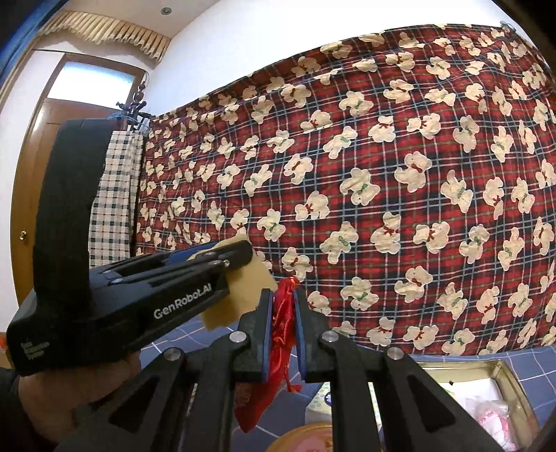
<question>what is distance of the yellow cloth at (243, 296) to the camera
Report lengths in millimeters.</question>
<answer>159</answer>
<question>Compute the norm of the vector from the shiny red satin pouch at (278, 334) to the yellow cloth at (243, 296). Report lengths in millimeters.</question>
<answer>59</answer>
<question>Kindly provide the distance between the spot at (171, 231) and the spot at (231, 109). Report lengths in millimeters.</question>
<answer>517</answer>
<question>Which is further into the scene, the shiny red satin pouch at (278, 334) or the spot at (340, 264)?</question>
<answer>spot at (340, 264)</answer>
